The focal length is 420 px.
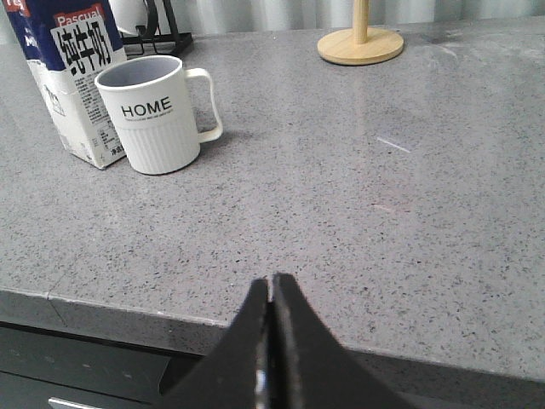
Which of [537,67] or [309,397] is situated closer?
[309,397]

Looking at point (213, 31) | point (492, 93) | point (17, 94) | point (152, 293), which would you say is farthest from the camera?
point (213, 31)

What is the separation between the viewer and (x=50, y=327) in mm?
342

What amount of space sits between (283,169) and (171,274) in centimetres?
15.5

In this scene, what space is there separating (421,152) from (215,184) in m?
0.200

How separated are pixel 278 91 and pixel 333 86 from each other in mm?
74

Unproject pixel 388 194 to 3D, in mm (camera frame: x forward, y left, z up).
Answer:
(358, -101, 0)

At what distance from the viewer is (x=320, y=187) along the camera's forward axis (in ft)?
1.240

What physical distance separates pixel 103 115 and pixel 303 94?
0.250 m

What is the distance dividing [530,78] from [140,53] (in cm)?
61.8

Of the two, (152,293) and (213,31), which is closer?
(152,293)

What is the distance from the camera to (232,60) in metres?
0.688

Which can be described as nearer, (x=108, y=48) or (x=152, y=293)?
(x=152, y=293)

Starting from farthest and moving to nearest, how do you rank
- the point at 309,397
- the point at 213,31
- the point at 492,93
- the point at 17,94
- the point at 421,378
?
the point at 213,31 → the point at 17,94 → the point at 492,93 → the point at 421,378 → the point at 309,397

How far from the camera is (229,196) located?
15.20 inches

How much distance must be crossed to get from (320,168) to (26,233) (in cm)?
27.5

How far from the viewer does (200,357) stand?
0.315 metres

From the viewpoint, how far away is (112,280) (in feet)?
1.043

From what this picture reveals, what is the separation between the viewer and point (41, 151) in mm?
508

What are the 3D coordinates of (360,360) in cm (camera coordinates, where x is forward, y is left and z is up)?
(25.1, -5.4, -9.8)

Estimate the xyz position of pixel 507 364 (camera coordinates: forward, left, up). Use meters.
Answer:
(0.230, -0.129, -0.092)

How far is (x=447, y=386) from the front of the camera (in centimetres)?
24.3

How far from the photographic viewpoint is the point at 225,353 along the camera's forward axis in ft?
0.251
